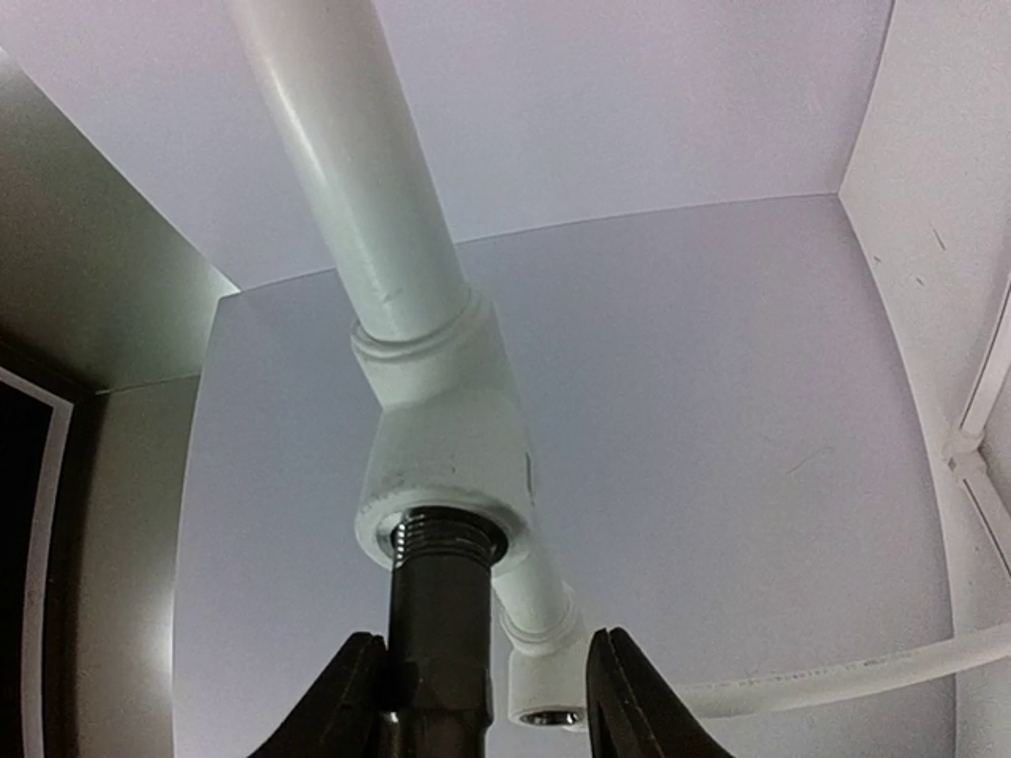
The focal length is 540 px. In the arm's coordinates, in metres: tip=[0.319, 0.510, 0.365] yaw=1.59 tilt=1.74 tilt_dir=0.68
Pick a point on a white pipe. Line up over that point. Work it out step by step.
White pipe: at (318, 54)
Where the gripper would land: (493, 656)
Gap right in the picture: about -0.066 m
Gap up in the picture: about -0.090 m, after correcting for the viewing angle (in raw pixels, the point is above the landing spot)
Picture right, in the arm's axes = (cos(yaw), sin(yaw)) = (cos(1.59), sin(1.59)) = (-0.019, 1.000)
Picture up, in the arm's axes = (-sin(yaw), cos(yaw)) = (-1.000, -0.019)
Move = gap right * picture right + gap up * picture up = -0.066 * (-0.019, 1.000) + (-0.090) * (-1.000, -0.019) = (0.091, -0.064) m
Target = tip + move = (0.319, 0.510) + (0.091, -0.064) = (0.410, 0.446) m
Length of the move = sqrt(0.091^2 + (-0.064)^2) = 0.111 m
Lined up already (within 0.02 m)? 0.111 >= 0.02, so no
